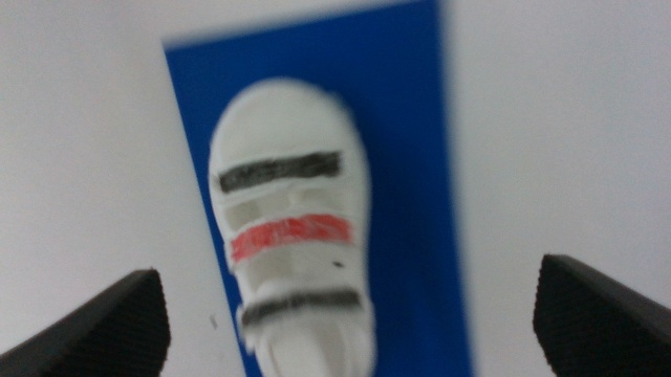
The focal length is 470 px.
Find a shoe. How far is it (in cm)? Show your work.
Location: (288, 209)
Edges: (220, 230), (368, 226)
Size in the image = √((368 − 220)² + (230 − 226)²) = 148 px
Real size ≈ 6.4 cm
Depth = focal length × real size / size in the image = 470 × 6.4 / 148 = 20.3 cm
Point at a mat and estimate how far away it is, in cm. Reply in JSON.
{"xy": [420, 157], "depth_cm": 21.2}
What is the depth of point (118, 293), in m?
0.101
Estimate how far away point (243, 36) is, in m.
0.202
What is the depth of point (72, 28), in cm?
20.1
